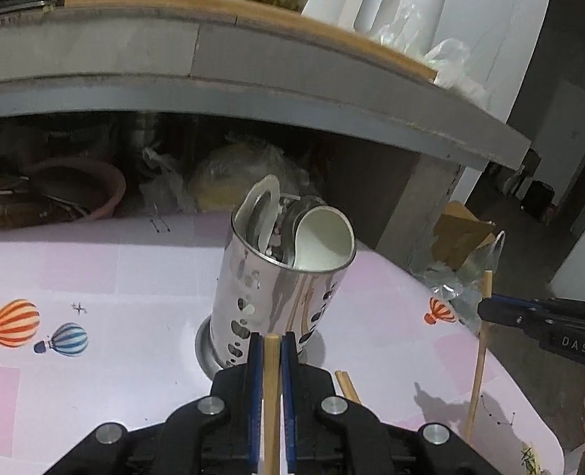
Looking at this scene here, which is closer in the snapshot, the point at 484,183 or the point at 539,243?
the point at 539,243

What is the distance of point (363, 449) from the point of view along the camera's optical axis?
61 millimetres

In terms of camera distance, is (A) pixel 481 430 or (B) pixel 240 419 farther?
(A) pixel 481 430

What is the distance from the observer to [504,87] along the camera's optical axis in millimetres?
1118

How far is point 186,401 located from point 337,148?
2.049ft

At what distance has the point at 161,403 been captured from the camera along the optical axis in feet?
0.85

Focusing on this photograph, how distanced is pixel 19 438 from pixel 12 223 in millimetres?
342

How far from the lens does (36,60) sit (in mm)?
199

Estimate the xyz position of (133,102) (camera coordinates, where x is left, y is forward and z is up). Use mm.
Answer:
(167, 302, 148)

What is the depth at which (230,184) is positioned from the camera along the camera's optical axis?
53.2cm

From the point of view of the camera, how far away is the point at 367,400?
12.82 inches

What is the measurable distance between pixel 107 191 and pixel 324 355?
48.4 centimetres

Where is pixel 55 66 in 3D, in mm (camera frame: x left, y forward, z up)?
(211, 213, 163)

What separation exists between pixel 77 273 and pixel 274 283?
0.27 meters

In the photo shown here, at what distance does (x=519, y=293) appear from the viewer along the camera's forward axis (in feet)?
5.85

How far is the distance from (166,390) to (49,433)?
12.5cm

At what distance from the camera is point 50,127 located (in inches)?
21.96

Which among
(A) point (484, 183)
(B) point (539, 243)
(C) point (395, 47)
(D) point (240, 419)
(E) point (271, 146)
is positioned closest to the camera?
(D) point (240, 419)

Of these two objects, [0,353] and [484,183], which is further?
[484,183]

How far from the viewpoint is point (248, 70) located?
0.956 ft

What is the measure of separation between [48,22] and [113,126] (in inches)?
21.99

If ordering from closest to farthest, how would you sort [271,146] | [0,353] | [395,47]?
[0,353] → [395,47] → [271,146]

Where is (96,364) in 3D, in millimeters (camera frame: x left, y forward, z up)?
(192, 263, -122)
